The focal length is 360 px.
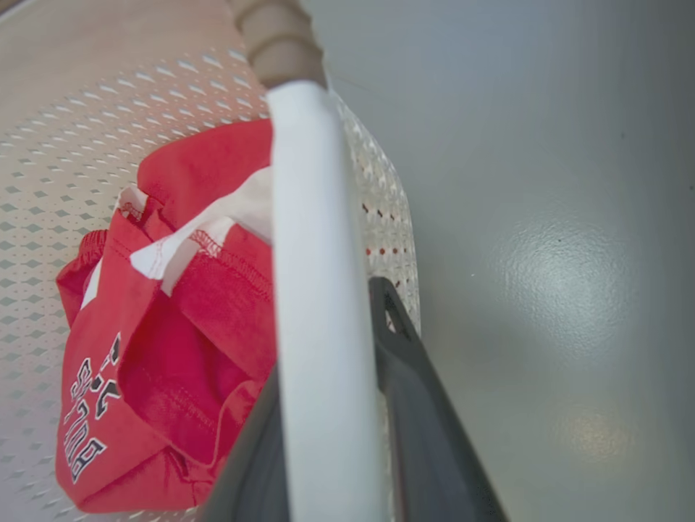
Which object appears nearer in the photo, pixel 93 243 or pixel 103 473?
pixel 103 473

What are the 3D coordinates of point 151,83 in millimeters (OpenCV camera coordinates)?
(-80, -72, 140)

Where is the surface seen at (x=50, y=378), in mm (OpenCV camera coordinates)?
(-188, 75, 215)

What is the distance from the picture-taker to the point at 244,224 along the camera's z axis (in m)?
0.132

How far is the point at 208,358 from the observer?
0.448 feet

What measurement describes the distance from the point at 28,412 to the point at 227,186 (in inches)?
7.59

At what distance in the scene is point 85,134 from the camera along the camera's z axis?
0.559ft

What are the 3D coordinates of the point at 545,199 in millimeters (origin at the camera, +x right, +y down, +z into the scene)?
(97, -30, 175)

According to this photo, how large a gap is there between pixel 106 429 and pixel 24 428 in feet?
0.356

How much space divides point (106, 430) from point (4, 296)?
0.132 meters

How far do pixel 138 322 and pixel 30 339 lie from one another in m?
0.158

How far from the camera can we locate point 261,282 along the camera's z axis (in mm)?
130

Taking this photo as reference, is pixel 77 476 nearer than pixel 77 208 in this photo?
Yes

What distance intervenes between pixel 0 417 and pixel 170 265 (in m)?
0.177

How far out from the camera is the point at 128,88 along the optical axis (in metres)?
0.142

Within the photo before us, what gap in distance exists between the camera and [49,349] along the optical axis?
21.7cm

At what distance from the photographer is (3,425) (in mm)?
190

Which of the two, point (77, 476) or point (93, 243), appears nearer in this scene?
point (77, 476)

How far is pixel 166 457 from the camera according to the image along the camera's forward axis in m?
0.137

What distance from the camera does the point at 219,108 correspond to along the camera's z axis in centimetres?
15.2
